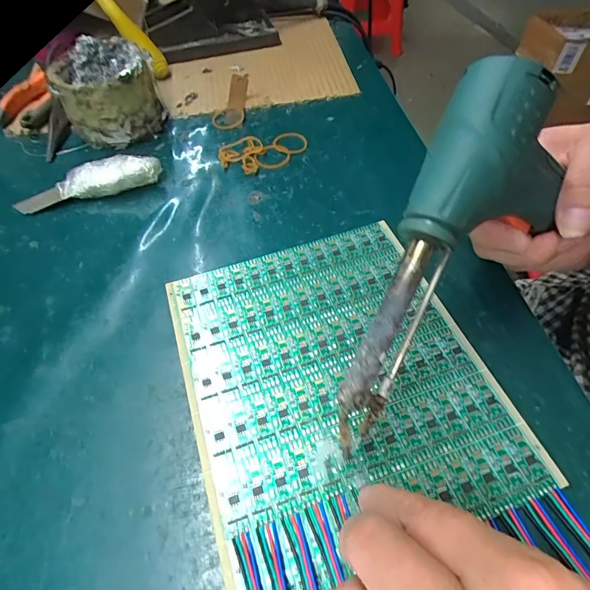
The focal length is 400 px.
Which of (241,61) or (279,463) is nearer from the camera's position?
(279,463)

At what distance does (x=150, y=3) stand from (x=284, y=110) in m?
0.25

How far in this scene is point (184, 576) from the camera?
178 mm

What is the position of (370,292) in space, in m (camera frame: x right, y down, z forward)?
(0.050, -0.002, 0.263)

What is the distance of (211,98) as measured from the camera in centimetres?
40.9

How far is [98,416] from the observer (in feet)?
0.74

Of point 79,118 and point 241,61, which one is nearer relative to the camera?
point 79,118

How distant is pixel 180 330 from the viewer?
25.3cm

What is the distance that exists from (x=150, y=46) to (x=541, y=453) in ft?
1.60

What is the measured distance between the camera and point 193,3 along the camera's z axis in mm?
434

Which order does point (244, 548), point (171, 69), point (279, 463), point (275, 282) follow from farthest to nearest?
point (171, 69), point (275, 282), point (279, 463), point (244, 548)

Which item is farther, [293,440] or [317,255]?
[317,255]

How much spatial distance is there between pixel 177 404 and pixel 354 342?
0.11 meters

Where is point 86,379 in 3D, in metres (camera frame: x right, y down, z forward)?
(-0.124, 0.050, 0.238)

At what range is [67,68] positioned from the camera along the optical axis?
35.8 cm

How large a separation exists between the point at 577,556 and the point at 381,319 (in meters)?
0.13

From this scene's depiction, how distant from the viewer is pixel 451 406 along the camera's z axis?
217 mm

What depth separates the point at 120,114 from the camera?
35.2cm

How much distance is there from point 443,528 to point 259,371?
128 millimetres

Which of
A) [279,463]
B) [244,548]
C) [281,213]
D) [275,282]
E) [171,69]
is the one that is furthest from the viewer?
[171,69]

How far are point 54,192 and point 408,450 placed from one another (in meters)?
0.33

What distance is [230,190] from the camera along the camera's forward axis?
0.33 metres

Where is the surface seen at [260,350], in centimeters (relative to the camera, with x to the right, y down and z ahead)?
(-2.1, 3.4, 24.3)
